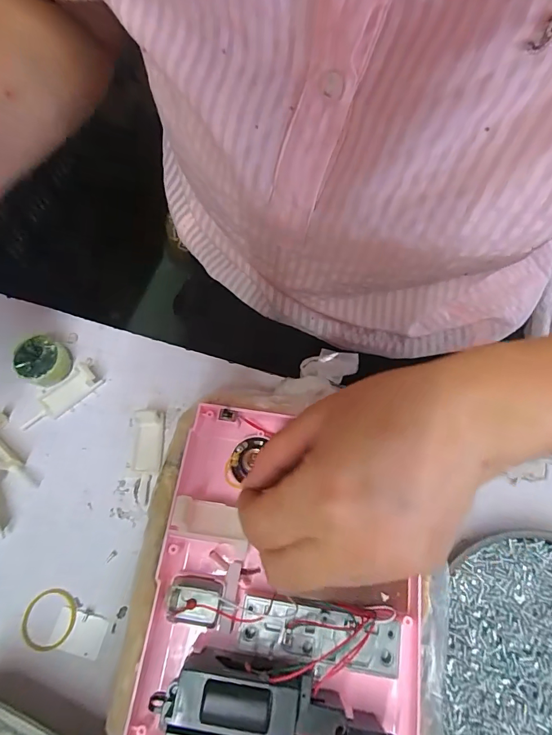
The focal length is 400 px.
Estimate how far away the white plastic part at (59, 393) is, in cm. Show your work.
Edges: (21, 429), (92, 370)
Physical size ≈ 6.3 cm
Size in pixels = √((92 - 21)² + (429 - 370)²) = 92 px
Depth = focal length × physical size / size in pixels = 400 × 6.3 / 92 = 27.4 cm
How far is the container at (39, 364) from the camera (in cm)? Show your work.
Edges: (12, 361), (73, 361)
Physical size ≈ 4.2 cm
Size in pixels = 73 - 12 = 61 px
Depth = focal length × physical size / size in pixels = 400 × 4.2 / 61 = 27.5 cm
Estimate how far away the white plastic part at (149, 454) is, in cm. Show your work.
Edges: (150, 409), (143, 510)
Physical size ≈ 6.5 cm
Size in pixels = √((150 - 143)² + (510 - 409)²) = 101 px
Depth = focal length × physical size / size in pixels = 400 × 6.5 / 101 = 25.7 cm
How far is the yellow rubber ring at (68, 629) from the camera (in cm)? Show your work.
Edges: (49, 588), (49, 651)
Physical size ≈ 3.6 cm
Size in pixels = 651 - 588 = 63 px
Depth = focal length × physical size / size in pixels = 400 × 3.6 / 63 = 22.9 cm
